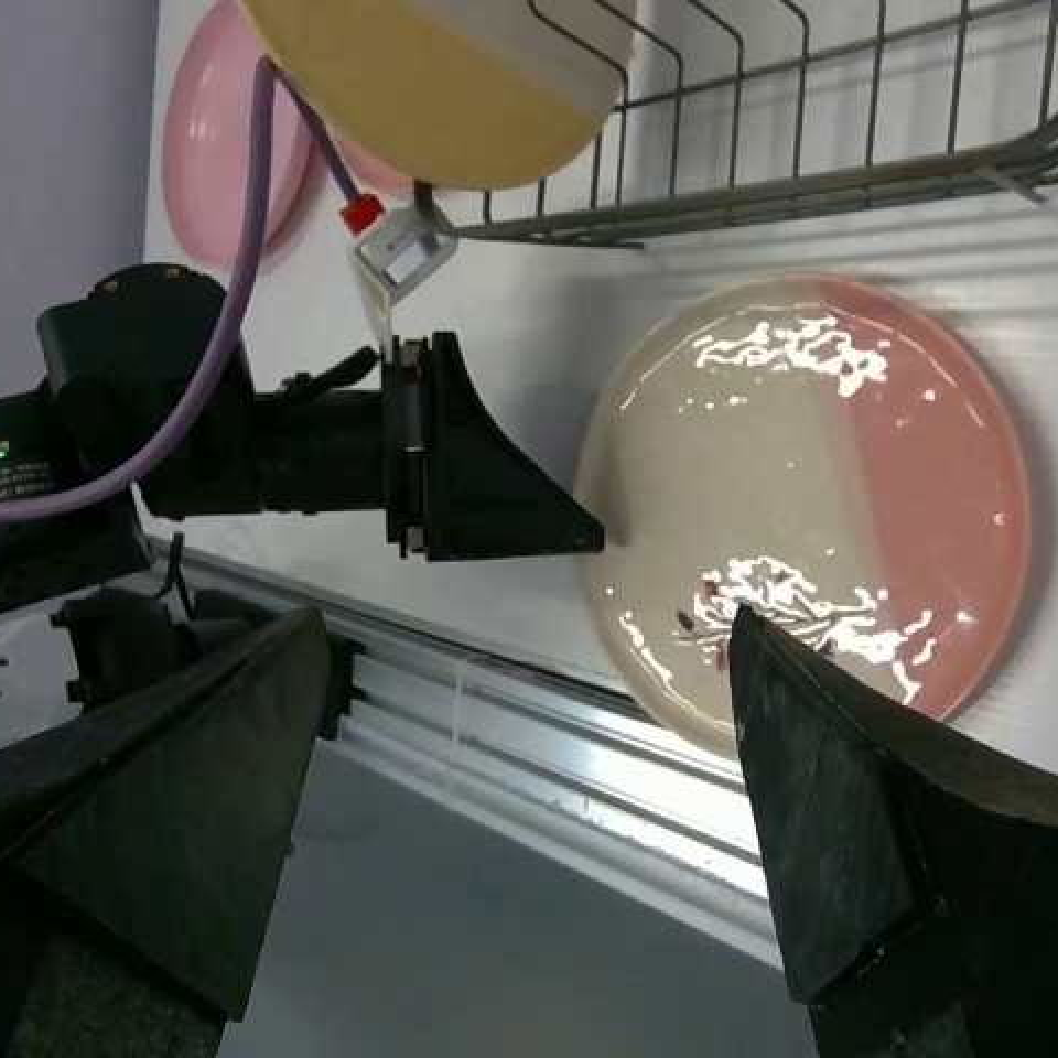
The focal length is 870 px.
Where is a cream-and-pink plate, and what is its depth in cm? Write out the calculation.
Pixel: (805, 457)
Edge pixels: (609, 542), (1023, 468)
Size in pixels = sqrt((1023 - 609)^2 + (542 - 468)^2) = 421 px
Physical size ≈ 19.0 cm
Distance = focal length * physical size / size in pixels = 870 * 19.0 / 421 = 39.3 cm
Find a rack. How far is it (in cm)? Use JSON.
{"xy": [765, 111], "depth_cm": 37.5}
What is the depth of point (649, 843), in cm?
42.2
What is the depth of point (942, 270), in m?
0.33
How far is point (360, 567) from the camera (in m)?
0.57
